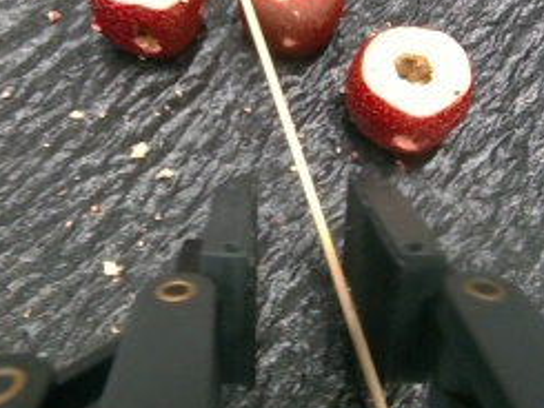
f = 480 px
The range from the camera to the spot at pixel <265, 52> is 129 mm.
In camera coordinates, the spot at pixel <323, 96> has a depth of 134 mm.
The spot at pixel <405, 49> is at a depth of 117 mm.
The camera depth at the spot at pixel <314, 256> is 120 mm.
